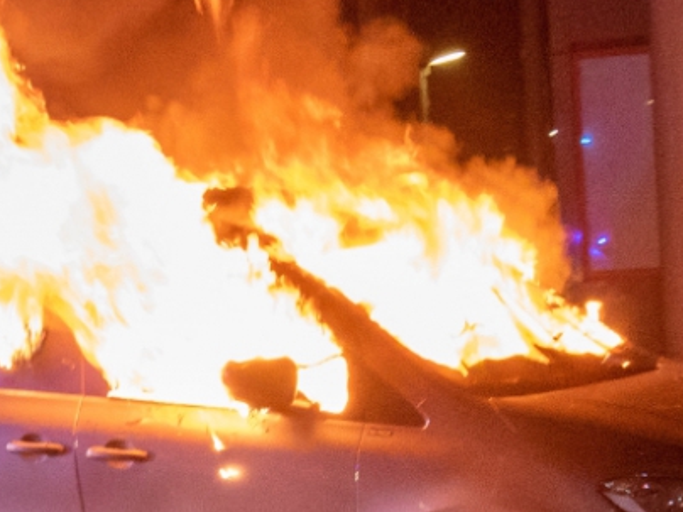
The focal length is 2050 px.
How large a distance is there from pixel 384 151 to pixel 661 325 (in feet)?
35.5

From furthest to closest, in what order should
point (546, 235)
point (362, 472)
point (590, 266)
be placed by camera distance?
point (590, 266)
point (546, 235)
point (362, 472)

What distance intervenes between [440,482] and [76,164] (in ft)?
7.44

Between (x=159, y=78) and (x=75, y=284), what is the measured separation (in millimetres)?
5742

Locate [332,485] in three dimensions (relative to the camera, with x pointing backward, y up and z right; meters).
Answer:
(-7.45, -0.84, -0.03)

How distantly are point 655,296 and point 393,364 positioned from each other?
12518 millimetres

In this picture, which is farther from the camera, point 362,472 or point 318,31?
point 318,31

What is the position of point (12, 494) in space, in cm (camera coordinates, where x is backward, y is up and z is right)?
(-808, -94, -130)

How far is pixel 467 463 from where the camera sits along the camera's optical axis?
284 inches

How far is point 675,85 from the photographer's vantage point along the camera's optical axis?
15134 millimetres

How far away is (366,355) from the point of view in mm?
7554

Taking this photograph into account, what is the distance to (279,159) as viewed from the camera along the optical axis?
8940mm

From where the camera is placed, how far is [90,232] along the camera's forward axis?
828cm

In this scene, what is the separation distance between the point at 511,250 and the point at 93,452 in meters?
2.13

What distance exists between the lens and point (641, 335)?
19.5 metres

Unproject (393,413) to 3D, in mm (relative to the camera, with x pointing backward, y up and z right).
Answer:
(-7443, -570, 187)

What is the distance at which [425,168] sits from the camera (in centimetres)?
923

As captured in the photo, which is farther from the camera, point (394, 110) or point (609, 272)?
point (609, 272)

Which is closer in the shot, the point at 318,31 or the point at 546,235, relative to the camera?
the point at 546,235

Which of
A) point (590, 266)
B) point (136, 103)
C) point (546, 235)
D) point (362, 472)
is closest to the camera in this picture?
point (362, 472)

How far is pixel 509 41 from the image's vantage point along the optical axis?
27564 mm

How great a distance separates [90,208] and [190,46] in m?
4.52

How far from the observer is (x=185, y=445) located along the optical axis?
7.74m
